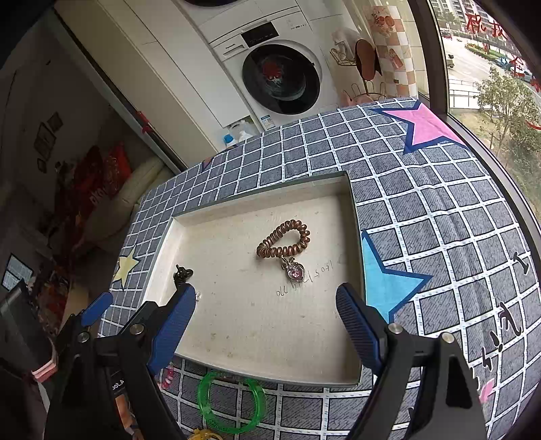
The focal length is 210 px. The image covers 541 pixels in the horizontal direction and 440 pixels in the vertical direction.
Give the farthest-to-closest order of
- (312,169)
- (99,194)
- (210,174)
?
(99,194)
(210,174)
(312,169)

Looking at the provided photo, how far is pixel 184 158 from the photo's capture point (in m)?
1.172

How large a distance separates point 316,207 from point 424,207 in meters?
0.131

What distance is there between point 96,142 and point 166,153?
1241 millimetres

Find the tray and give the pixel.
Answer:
[355,237]

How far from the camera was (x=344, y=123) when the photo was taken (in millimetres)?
323

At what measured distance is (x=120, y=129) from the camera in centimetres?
127.1

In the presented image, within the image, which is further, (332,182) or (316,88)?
(316,88)

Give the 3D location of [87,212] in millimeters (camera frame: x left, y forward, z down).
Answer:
(1814, 1554, -189)

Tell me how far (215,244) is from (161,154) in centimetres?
123.7

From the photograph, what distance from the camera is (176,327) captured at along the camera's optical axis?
0.081m

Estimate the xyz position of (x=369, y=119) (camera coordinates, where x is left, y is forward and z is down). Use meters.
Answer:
(-0.187, 0.298, -0.197)

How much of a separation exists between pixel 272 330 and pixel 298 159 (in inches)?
10.00

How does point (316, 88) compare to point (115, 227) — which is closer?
point (316, 88)

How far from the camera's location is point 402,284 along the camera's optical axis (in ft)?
0.508

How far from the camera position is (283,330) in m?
0.181

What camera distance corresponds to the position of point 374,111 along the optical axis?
30.6cm

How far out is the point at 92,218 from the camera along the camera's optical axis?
1330 millimetres
